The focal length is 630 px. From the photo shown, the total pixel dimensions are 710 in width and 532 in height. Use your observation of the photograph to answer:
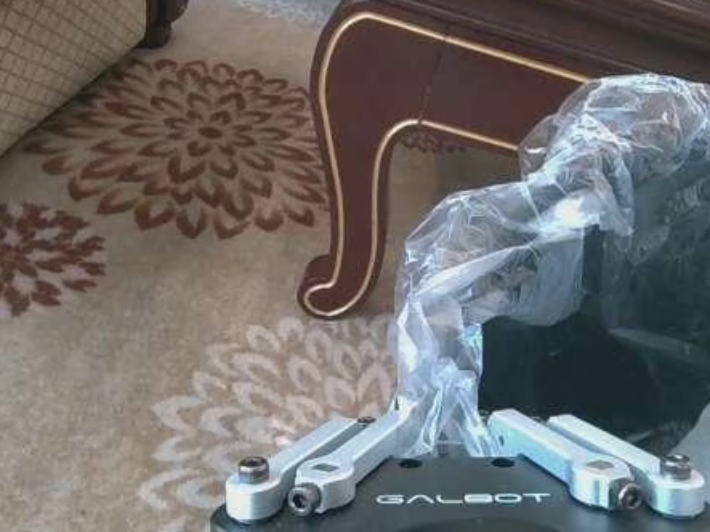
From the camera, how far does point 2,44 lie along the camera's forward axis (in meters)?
0.808

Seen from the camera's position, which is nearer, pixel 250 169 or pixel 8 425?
pixel 8 425

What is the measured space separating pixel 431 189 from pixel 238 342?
506 mm

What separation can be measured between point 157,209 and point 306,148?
31.5cm

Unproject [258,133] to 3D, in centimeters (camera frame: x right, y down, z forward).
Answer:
(-17.2, -23.9, 115.6)

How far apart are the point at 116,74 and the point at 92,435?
30.59 inches

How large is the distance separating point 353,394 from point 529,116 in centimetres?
37.7

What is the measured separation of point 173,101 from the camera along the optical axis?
1.178m

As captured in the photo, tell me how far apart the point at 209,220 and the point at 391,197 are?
31.5 cm

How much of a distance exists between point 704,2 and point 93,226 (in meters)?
0.771

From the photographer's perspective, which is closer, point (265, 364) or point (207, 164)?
point (265, 364)

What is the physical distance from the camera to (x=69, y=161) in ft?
3.228

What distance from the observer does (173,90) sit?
1207 mm

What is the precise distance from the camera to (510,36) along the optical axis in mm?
574

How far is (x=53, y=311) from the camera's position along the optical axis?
30.14 inches

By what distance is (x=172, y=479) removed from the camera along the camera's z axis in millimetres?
637

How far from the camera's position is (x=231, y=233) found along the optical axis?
0.937 m

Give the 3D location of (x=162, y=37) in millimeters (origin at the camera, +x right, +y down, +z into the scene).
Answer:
(-386, -462, 1302)

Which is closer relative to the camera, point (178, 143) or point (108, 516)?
point (108, 516)

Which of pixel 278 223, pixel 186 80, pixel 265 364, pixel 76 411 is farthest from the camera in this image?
pixel 186 80

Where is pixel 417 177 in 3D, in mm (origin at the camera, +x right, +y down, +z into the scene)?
(116, -164, 1161)

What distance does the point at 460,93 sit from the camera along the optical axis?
0.619 meters

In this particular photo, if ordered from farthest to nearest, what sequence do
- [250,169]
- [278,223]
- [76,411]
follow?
1. [250,169]
2. [278,223]
3. [76,411]
